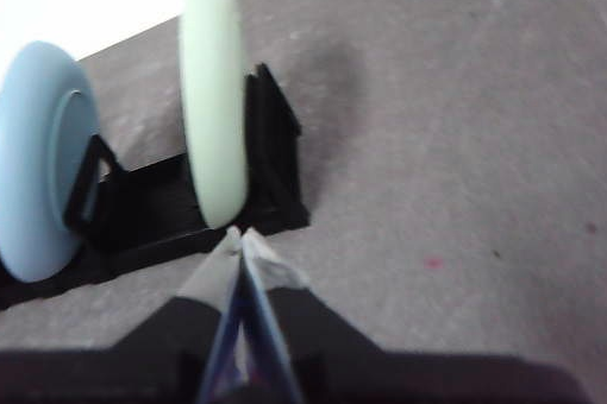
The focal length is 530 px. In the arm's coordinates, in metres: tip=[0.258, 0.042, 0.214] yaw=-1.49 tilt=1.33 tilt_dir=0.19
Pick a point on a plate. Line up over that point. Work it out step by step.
Plate: at (44, 121)
Going straight down, the gripper lands: below the image
Offset right in the image ≈ -0.176 m
Offset up in the image ≈ 0.224 m
Image right, in the arm's axes = (cos(yaw), sin(yaw)) = (cos(-1.49), sin(-1.49)) = (0.081, -0.997)
Image up, in the arm's axes = (-sin(yaw), cos(yaw)) = (0.997, 0.081)
Move = offset right * image right + offset up * image up = -0.176 * (0.081, -0.997) + 0.224 * (0.997, 0.081) = (0.209, 0.194) m
Target = tip + move = (0.258, 0.042) + (0.209, 0.194) = (0.467, 0.236) m
Distance to move = sqrt(0.209^2 + 0.194^2) = 0.285 m
Lined up to begin with (within 0.02 m)? 0.285 >= 0.02, so no
